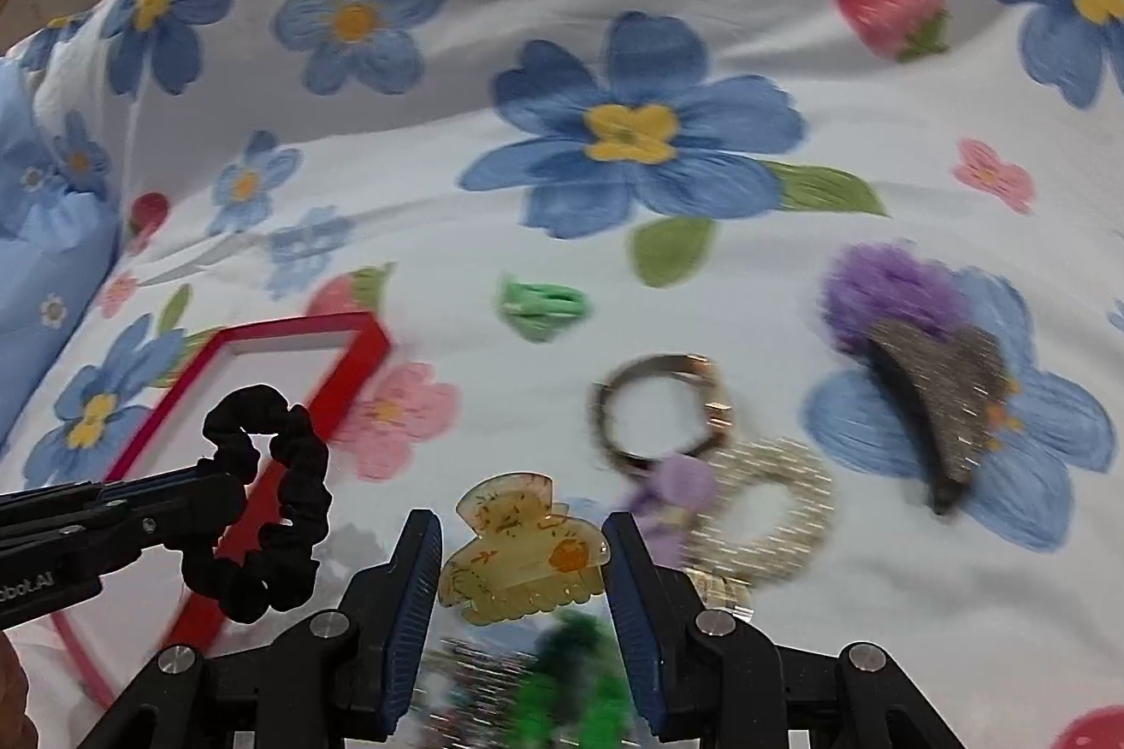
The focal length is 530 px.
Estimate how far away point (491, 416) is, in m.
0.27
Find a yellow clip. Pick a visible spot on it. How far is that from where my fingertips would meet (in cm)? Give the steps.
Where the fingertips would meet: at (521, 533), depth ≈ 12.9 cm
Yellow clip: at (531, 556), depth ≈ 12.1 cm
Ahead = object depth - fingertip depth = 12.1 - 12.9 = -0.8 cm
Right of the fingertips ≈ 0.2 cm
Down from the fingertips ≈ 0.3 cm
Straight-line distance = √(ahead² + right² + down²) = √((-0.8)² + 0.2² + 0.3²) = 0.9 cm
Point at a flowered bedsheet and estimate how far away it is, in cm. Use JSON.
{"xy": [655, 66], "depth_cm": 39.8}
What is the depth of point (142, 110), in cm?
49.4
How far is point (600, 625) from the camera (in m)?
0.18
